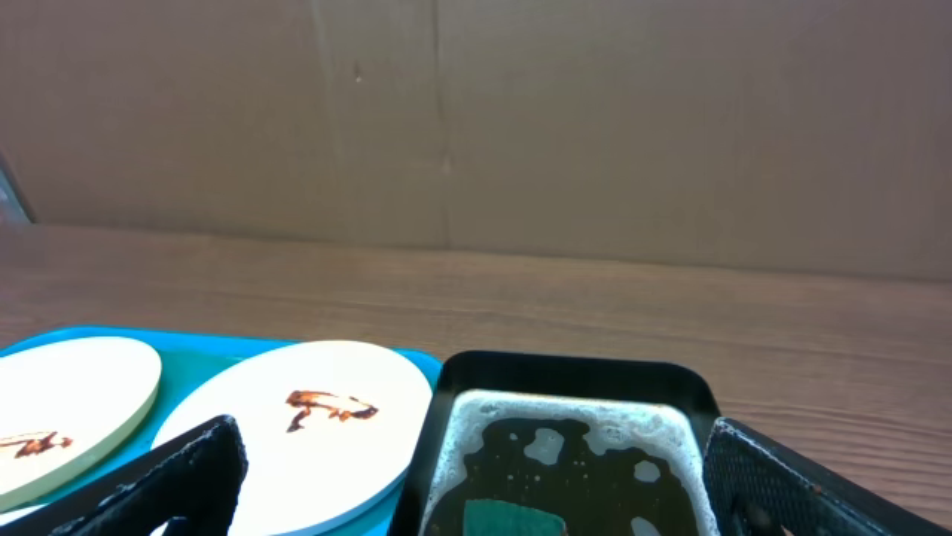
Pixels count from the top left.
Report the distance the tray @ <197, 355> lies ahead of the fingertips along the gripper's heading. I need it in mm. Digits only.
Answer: 292
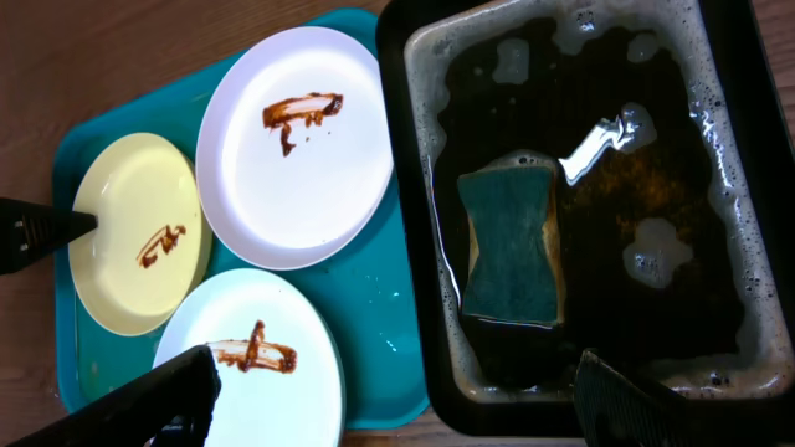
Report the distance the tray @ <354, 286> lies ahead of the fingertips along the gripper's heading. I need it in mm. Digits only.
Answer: 178
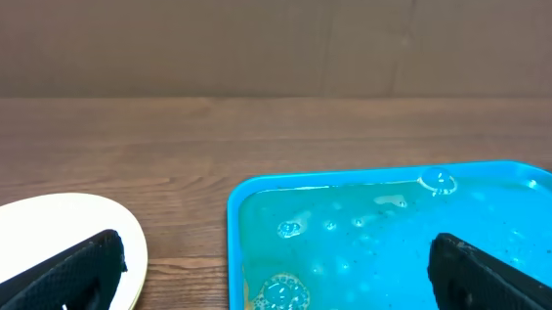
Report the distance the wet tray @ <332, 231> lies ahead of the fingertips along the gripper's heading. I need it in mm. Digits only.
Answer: 174
